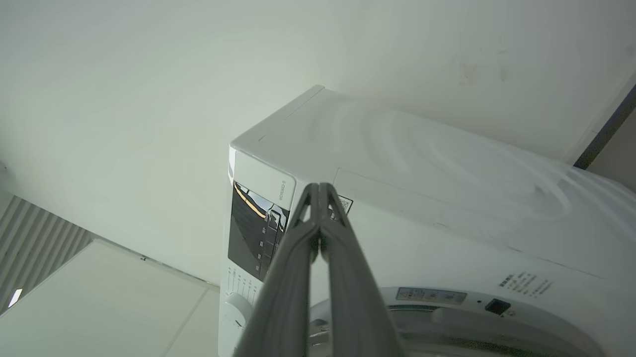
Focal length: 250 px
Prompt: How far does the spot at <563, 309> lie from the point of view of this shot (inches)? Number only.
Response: 10.2

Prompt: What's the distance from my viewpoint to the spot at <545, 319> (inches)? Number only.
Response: 10.5

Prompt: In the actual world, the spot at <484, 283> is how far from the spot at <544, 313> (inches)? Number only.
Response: 3.5

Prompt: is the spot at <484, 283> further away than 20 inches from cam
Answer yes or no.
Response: no

